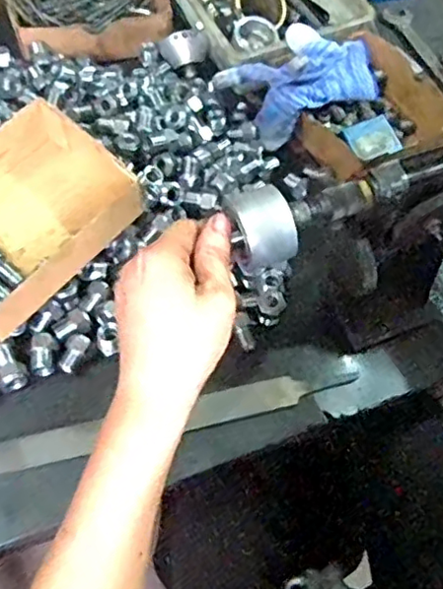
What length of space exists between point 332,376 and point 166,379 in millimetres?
216

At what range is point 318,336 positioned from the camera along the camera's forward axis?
1.671 ft

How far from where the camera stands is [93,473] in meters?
0.32

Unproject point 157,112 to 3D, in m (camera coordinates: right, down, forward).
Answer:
(-0.061, -0.172, 0.575)

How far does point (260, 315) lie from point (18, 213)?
215 mm

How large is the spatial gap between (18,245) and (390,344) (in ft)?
1.03

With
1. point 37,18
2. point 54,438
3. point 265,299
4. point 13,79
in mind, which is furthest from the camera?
point 37,18

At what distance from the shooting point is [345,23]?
0.65 meters

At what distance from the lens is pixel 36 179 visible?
1.667ft

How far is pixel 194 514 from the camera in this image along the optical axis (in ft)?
1.98

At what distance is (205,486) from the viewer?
0.62 meters

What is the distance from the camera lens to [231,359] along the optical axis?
490 mm

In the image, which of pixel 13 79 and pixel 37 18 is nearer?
pixel 13 79

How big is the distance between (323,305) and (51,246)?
22.6cm

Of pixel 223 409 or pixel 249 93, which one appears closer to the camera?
pixel 223 409

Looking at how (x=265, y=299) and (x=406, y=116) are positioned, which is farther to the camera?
(x=406, y=116)

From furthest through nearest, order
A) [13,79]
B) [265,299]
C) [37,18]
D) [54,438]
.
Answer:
[37,18] > [13,79] > [265,299] > [54,438]

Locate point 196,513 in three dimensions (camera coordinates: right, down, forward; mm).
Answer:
(-24, 212, 603)

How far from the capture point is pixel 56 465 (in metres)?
0.44

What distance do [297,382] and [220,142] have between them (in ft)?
0.83

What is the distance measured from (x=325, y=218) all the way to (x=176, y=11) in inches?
17.70

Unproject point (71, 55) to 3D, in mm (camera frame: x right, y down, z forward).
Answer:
(-160, -255, 646)

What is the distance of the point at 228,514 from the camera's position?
0.61 meters
